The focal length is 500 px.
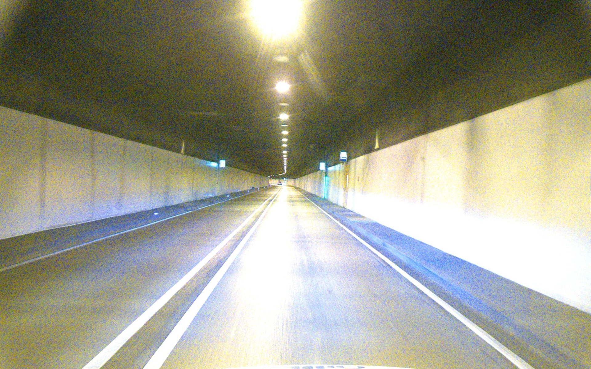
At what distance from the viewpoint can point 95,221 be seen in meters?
15.8

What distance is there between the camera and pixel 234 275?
8187 mm

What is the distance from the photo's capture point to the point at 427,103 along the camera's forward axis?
41.5 ft

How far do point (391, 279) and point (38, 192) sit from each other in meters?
8.89

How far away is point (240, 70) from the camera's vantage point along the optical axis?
15842mm

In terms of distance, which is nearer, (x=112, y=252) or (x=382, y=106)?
(x=112, y=252)

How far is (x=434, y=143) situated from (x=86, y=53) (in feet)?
32.2

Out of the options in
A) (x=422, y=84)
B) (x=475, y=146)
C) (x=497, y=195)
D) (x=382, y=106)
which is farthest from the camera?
(x=382, y=106)

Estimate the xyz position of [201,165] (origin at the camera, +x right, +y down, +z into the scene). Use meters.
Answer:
(-6.91, -1.04, 34.74)

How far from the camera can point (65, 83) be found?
13.3 meters

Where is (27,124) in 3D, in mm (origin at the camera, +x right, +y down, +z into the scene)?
(-6290, -1262, 11476)

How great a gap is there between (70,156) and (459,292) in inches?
439

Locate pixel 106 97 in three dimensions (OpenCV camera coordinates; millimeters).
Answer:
(-6369, -2639, 16296)

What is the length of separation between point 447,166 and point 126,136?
40.7ft

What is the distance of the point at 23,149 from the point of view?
37.1 feet

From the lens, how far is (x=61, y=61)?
12.9 meters

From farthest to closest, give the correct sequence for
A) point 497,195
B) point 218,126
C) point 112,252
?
point 218,126 > point 112,252 > point 497,195

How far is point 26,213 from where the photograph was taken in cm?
1151

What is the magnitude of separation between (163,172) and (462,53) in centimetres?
1728

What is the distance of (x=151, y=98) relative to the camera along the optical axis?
70.4 ft

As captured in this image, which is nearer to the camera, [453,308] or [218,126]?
[453,308]

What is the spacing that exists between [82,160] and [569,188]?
42.3 feet

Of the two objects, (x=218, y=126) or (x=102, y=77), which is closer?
(x=102, y=77)
